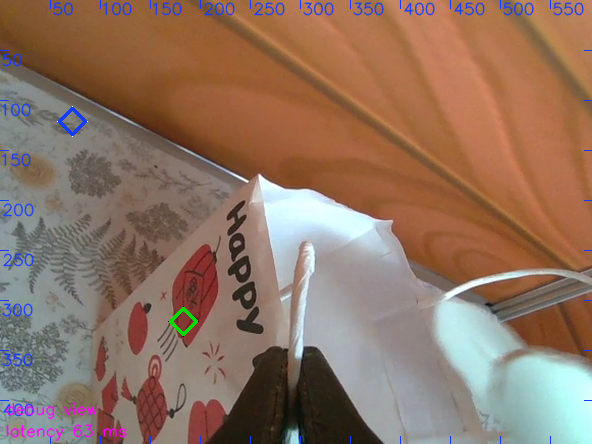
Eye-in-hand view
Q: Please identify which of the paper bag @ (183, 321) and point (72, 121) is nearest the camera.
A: Of the two, the paper bag @ (183, 321) and point (72, 121), the one nearest the camera is the paper bag @ (183, 321).
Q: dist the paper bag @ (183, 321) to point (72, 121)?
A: Straight-line distance, the paper bag @ (183, 321) to point (72, 121): 358 mm.
